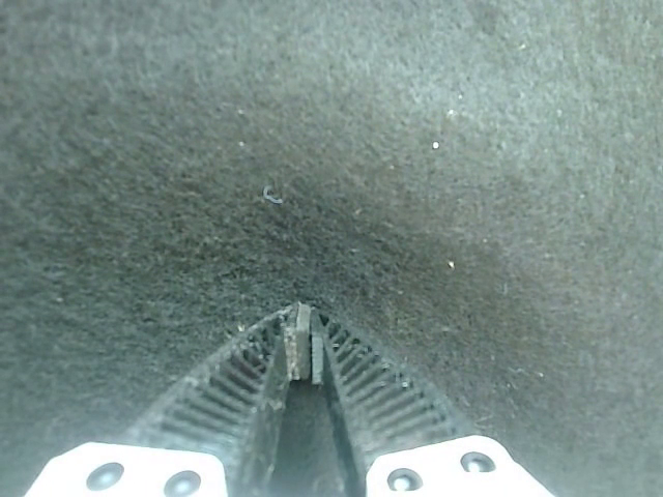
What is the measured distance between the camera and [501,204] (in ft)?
0.451

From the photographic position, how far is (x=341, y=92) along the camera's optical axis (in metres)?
0.129

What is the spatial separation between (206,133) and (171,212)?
24 millimetres

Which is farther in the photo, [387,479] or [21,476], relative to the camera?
[21,476]

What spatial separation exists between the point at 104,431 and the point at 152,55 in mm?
102

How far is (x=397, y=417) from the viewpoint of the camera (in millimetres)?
91

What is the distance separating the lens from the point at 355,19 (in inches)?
5.11

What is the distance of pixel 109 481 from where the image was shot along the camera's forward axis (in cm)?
7.3

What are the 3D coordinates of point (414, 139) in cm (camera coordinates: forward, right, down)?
(13.2, 2.1, -3.1)

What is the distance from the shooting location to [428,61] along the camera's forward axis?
132mm

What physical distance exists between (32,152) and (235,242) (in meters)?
0.058

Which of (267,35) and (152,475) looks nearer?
(152,475)

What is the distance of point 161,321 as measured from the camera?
12.8 centimetres

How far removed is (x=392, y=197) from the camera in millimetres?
133

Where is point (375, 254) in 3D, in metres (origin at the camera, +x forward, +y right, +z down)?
(0.135, 0.010, 0.002)

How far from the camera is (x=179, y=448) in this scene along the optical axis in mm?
83

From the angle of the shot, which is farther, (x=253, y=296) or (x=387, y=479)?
(x=253, y=296)

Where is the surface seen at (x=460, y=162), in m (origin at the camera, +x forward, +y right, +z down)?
(0.134, 0.034, -0.025)

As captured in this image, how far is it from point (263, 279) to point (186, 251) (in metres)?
0.022

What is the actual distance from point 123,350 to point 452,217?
98 millimetres

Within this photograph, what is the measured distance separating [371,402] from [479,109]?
87mm
